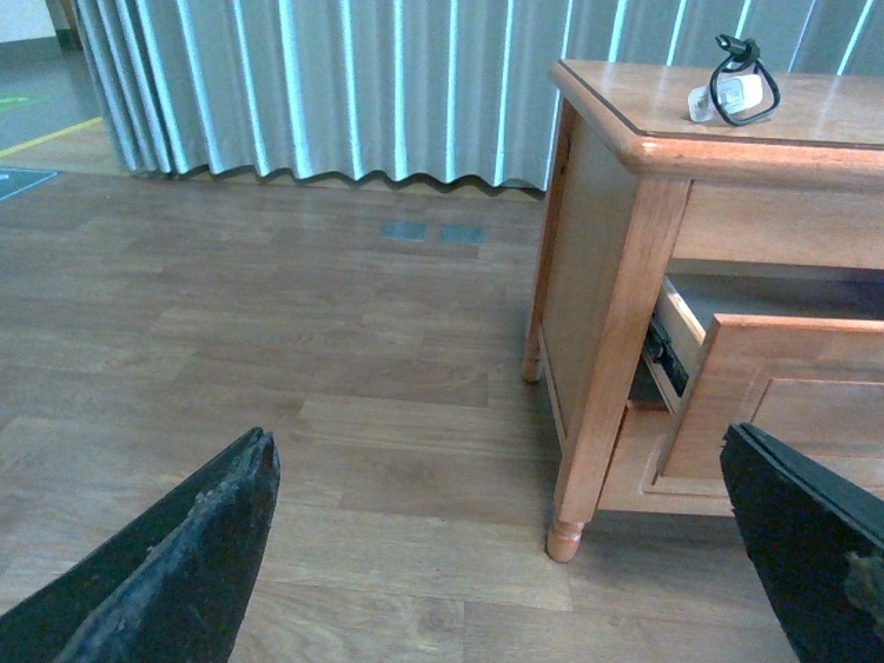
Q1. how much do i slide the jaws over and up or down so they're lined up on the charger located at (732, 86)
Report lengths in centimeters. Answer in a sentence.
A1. Move the gripper 19.7 centimeters to the right and 2.9 centimeters up.

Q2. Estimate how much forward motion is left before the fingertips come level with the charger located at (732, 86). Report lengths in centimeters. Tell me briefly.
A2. About 34.6 centimeters along the axis.

